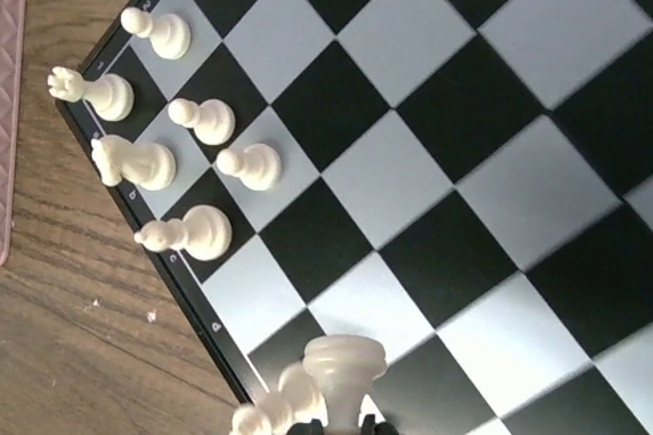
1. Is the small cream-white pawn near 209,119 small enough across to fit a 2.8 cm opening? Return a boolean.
true
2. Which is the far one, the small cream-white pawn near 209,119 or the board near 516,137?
small cream-white pawn
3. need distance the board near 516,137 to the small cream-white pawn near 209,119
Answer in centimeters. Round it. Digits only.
10
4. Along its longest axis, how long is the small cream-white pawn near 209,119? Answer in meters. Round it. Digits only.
0.02
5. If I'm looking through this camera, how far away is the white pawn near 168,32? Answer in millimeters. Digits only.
184
